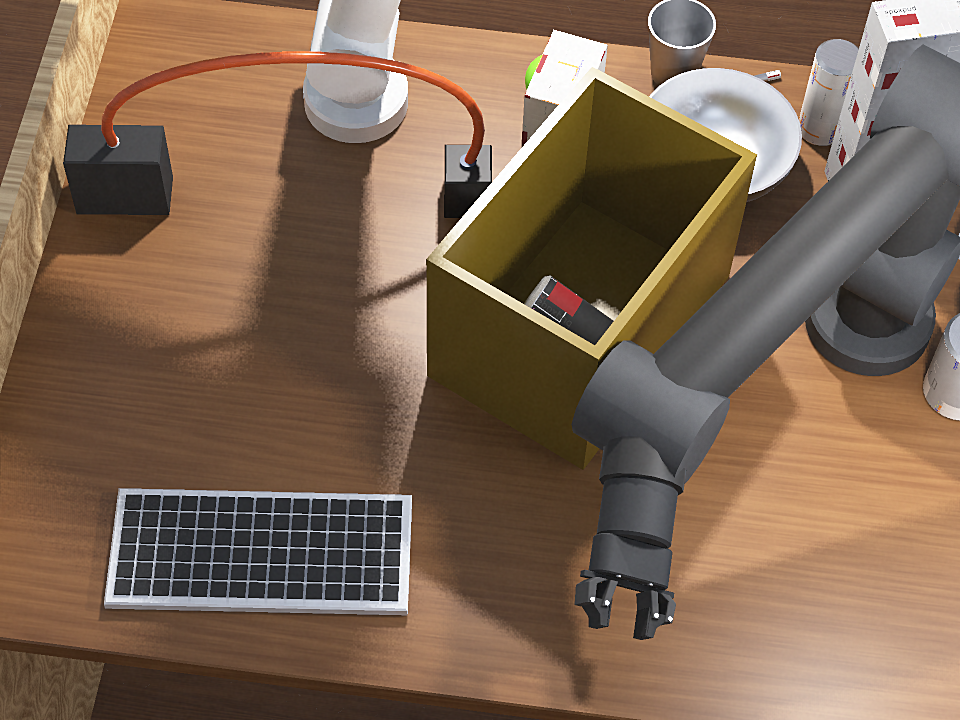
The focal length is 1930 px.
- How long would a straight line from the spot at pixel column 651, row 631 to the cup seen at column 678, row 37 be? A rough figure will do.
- 3 ft
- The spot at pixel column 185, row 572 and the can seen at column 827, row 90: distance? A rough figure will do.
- 3 ft
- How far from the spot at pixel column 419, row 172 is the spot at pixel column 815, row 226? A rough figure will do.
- 2 ft
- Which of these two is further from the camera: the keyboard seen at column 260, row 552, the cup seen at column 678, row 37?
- the cup
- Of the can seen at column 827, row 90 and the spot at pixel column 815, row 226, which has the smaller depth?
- the spot at pixel column 815, row 226
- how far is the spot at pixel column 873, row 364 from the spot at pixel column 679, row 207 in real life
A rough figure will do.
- 1 ft
